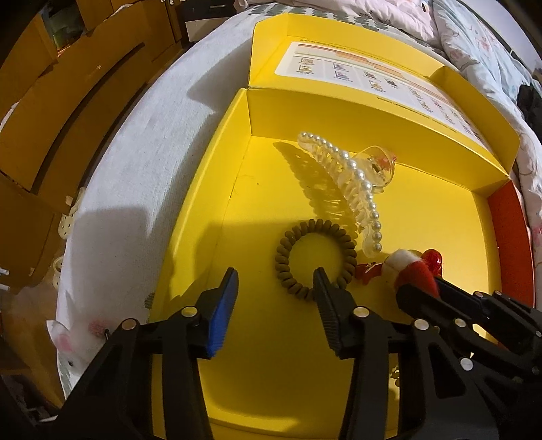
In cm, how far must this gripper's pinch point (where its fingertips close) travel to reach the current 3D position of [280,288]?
1.1

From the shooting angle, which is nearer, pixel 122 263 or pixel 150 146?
pixel 122 263

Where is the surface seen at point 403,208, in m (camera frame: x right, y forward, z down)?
(0.114, 0.157, -0.011)

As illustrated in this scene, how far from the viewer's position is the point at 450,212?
6.13 inches

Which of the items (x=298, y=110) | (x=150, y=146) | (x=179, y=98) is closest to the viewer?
(x=298, y=110)

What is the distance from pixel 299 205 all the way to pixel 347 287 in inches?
2.75

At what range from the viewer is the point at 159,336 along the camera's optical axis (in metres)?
0.063

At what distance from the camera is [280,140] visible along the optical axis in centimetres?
18.4

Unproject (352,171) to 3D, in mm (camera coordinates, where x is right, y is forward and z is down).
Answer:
(54, 132, -34)

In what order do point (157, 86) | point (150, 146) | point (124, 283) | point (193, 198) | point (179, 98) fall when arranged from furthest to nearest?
point (157, 86), point (179, 98), point (150, 146), point (124, 283), point (193, 198)

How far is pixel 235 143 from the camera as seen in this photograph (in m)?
0.149

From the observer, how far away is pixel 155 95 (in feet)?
0.714

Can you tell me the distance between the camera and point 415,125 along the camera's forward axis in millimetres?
135

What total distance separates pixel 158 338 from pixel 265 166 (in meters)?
0.147

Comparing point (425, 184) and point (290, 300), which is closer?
point (290, 300)

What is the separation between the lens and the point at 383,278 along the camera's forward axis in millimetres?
130

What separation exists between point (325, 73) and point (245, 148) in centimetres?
10.9

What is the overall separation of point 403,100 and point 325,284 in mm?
187

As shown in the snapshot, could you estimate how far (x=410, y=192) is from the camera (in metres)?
0.163

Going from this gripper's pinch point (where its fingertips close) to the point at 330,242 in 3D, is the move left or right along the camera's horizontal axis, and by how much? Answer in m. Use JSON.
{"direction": "right", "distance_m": 0.041}

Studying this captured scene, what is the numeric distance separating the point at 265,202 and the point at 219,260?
55 mm

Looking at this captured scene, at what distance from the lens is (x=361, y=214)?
129 millimetres

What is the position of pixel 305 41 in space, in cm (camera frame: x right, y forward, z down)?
(5.2, 24.0, -28.5)

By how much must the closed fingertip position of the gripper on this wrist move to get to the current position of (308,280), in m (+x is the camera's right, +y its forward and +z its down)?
(0.024, 0.003, 0.005)

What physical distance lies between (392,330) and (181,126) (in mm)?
223

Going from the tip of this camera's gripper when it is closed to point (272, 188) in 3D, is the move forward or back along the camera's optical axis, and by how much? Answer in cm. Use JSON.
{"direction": "forward", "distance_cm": 3.3}

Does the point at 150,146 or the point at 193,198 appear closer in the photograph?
the point at 193,198
